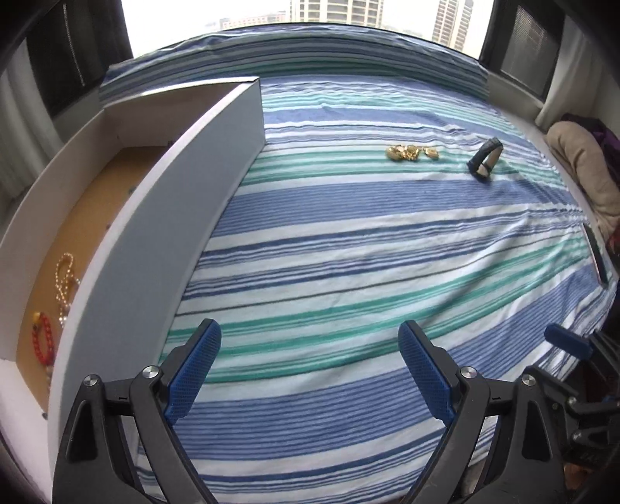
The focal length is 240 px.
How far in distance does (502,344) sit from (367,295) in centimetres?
15.7

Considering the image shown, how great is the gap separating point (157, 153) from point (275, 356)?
1.128ft

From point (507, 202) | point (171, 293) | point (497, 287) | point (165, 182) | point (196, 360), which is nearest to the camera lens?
point (196, 360)

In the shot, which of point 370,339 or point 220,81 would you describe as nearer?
point 370,339

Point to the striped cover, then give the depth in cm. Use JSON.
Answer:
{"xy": [348, 252], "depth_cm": 21.8}

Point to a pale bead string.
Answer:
(64, 279)

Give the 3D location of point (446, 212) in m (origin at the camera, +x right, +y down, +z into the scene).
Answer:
(0.166, -0.053, 0.247)

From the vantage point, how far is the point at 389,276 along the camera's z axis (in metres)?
0.207

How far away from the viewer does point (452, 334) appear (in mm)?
179

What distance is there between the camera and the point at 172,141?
29.7cm

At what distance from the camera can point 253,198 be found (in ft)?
0.820

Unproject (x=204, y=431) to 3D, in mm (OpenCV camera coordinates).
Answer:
(-80, 136, 136)

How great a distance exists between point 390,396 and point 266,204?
0.710 feet

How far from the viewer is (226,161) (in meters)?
0.216

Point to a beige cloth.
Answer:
(584, 163)

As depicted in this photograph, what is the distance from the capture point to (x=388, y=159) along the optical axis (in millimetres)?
290

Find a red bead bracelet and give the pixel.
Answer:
(42,339)

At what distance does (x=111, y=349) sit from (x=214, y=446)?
0.345 feet

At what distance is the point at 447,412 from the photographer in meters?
0.057

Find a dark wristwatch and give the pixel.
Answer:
(485, 158)

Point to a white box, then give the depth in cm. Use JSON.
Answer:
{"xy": [162, 202], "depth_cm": 14.2}

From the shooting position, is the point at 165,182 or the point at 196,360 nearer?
the point at 196,360

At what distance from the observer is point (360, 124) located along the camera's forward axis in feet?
1.100
